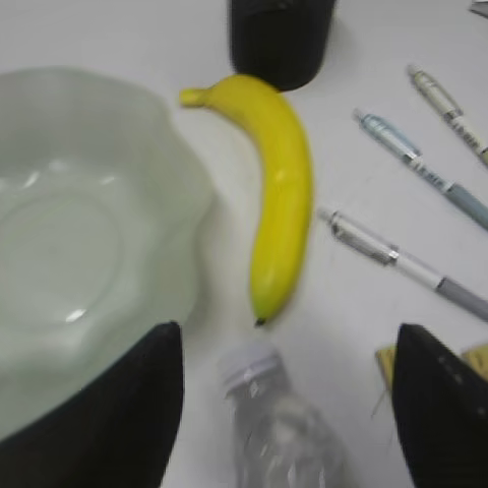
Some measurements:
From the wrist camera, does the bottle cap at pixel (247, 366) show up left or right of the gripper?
left

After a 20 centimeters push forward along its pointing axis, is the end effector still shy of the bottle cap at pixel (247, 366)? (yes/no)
No

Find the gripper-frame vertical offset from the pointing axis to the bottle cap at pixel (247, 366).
Down by 9.0 centimeters

